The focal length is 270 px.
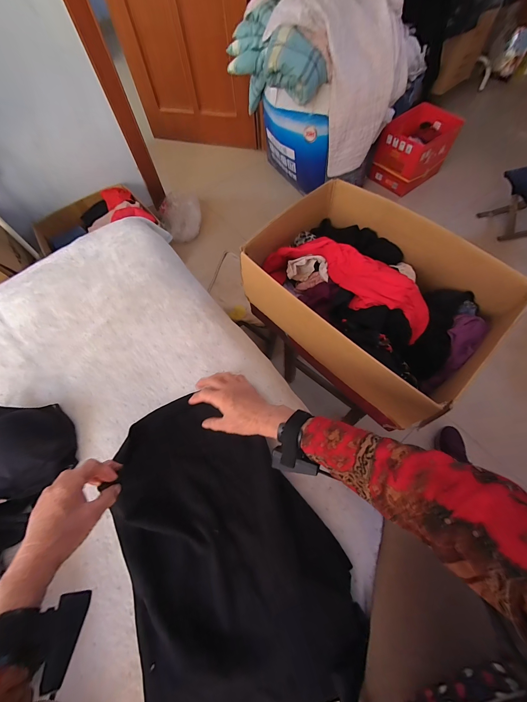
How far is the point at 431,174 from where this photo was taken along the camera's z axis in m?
1.541

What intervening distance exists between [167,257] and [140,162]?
96.9cm

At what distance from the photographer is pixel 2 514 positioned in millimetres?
421

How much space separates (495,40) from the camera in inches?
67.67

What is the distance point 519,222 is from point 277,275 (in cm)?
160.3

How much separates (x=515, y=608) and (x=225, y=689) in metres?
0.368

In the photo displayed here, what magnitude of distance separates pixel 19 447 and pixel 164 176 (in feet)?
5.368

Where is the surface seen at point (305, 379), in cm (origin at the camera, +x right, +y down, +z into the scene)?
(17.1, 11.8, 112.4)

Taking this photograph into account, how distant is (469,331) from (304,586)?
52.3 cm

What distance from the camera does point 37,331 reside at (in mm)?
586

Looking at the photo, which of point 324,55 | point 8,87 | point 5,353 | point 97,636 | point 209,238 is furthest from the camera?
point 209,238

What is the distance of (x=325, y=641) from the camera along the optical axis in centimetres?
37.5

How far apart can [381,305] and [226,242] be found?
3.696 feet

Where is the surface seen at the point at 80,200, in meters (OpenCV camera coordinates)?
(-0.808, -0.669, 1.216)

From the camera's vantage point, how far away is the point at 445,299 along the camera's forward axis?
55.9 centimetres

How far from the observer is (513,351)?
1.187 m

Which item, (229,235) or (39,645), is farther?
(229,235)

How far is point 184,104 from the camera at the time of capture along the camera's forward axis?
1.594 meters

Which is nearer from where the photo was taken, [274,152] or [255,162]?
[274,152]

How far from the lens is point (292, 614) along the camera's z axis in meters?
0.383

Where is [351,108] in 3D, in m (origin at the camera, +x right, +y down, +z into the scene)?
(0.371, -1.025, 1.161)

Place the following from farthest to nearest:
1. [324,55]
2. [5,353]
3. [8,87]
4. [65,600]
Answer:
[324,55] > [8,87] > [5,353] > [65,600]
